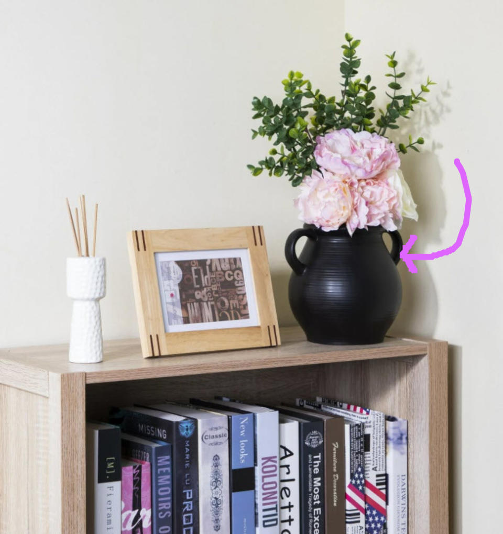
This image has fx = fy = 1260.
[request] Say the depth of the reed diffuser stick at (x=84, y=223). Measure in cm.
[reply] 199 cm
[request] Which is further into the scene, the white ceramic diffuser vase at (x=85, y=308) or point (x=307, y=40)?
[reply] point (x=307, y=40)
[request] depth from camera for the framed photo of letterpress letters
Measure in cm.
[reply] 216 cm
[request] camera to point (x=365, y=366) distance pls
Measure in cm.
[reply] 236 cm
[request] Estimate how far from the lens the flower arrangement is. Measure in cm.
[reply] 217 cm
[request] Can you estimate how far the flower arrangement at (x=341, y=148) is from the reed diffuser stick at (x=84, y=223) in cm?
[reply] 48 cm
